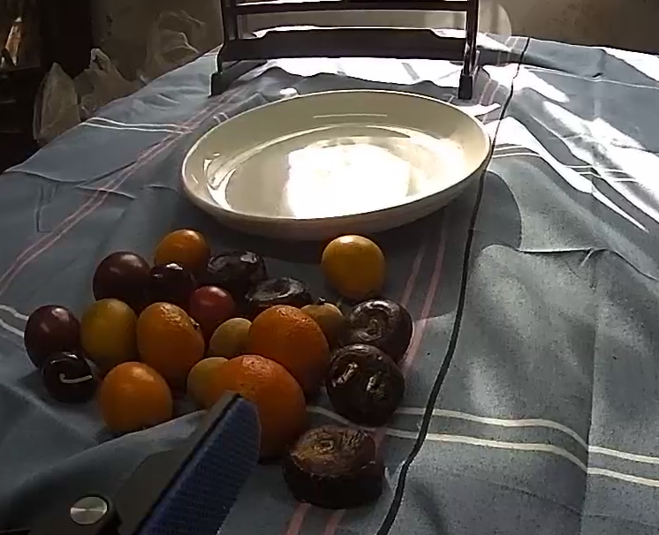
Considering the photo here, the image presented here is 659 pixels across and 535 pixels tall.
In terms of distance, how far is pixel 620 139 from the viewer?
0.49 m

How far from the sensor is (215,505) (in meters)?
0.10

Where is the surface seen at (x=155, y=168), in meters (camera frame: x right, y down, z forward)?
(-0.176, -0.093, 0.514)

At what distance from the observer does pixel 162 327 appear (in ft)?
0.88

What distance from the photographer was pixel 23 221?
0.47 meters

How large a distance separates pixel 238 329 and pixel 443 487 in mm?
135

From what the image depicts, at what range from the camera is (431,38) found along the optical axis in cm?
66.7

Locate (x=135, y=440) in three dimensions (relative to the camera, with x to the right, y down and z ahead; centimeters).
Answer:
(-8.9, 7.5, 22.3)

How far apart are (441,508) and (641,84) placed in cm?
68.3

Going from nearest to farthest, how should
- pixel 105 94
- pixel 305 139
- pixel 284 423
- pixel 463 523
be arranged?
pixel 463 523
pixel 284 423
pixel 305 139
pixel 105 94

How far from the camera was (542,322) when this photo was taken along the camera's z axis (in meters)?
0.28

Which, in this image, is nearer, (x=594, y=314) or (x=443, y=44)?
(x=594, y=314)

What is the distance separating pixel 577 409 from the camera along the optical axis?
0.23 metres

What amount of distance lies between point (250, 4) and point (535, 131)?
1.480ft

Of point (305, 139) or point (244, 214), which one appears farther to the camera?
point (305, 139)

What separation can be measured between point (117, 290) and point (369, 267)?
158 millimetres

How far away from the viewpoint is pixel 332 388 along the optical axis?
25.0cm

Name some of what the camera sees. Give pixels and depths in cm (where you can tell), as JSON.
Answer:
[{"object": "empty white plate", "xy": [337, 164], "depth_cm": 46.9}, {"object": "thin black cable", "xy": [452, 335]}, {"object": "water chestnut", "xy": [334, 467]}]
